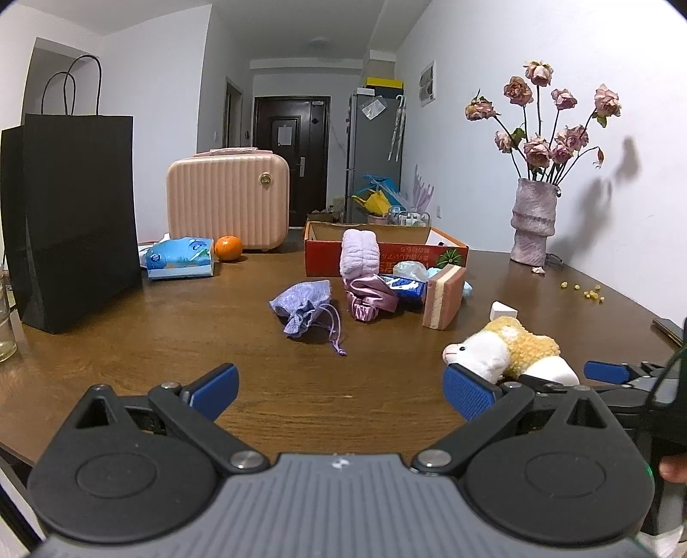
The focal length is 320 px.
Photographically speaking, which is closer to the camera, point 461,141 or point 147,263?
point 147,263

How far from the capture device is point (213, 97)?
2.696m

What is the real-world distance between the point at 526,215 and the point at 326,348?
27.76 inches

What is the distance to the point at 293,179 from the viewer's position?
479.8 cm

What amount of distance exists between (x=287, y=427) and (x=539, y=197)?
0.828m

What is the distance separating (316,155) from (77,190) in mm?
4738

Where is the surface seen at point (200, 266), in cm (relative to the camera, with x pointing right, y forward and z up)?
(-27.0, 57.0, 3.9)

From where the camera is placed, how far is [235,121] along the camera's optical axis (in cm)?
371.9

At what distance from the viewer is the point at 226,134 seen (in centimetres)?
352.0

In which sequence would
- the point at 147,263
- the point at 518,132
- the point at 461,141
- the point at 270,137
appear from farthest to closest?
the point at 270,137 > the point at 461,141 > the point at 518,132 > the point at 147,263

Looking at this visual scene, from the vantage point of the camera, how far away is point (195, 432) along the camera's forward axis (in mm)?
67

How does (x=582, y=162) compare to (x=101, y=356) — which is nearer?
(x=101, y=356)

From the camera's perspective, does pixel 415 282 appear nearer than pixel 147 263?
Yes

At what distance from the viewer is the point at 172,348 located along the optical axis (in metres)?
0.347

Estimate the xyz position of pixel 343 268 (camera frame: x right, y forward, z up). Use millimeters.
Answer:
(1, 467, 28)

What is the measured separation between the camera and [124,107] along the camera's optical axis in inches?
88.15

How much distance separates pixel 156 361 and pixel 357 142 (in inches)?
124.07

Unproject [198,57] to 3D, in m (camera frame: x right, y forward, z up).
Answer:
(-1.328, 2.186, 2.124)

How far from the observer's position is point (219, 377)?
11.9 centimetres

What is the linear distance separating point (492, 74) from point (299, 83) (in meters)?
3.909

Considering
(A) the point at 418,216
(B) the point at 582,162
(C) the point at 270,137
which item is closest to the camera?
(B) the point at 582,162

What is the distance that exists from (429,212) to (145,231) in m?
2.646

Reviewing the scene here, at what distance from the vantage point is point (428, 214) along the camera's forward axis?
2.265 metres
